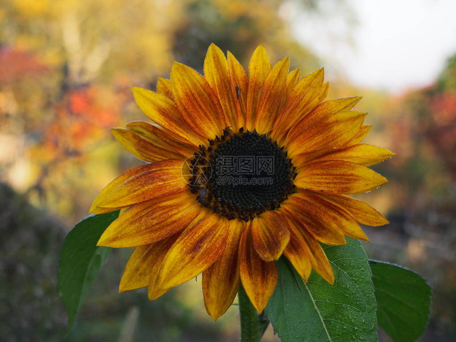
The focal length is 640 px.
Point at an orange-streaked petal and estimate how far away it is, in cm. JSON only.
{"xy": [224, 273], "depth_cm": 30.5}
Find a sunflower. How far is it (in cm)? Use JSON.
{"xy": [238, 180], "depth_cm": 34.3}
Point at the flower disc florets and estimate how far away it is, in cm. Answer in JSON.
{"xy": [241, 174], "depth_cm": 34.3}
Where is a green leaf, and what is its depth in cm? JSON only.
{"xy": [81, 260], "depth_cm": 34.8}
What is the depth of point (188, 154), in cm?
33.6
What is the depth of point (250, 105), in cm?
34.1
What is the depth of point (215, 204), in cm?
33.5
